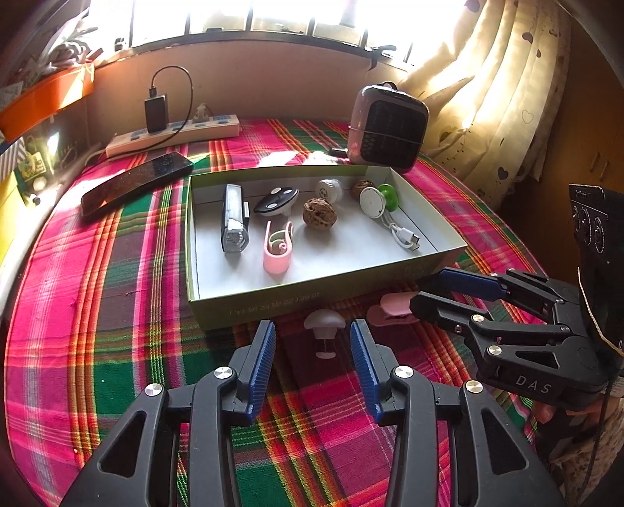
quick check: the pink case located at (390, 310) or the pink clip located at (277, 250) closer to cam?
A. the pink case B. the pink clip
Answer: A
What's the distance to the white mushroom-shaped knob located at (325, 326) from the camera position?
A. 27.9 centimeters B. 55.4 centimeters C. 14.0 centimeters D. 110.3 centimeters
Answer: C
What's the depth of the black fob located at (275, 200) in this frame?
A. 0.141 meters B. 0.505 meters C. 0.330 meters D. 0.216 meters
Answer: D
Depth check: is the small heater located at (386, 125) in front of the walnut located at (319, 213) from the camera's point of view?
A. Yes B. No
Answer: B
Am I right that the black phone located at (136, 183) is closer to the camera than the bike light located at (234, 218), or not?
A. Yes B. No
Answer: B
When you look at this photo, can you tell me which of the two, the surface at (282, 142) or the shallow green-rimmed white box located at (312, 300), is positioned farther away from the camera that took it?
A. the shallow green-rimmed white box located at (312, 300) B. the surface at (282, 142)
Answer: B
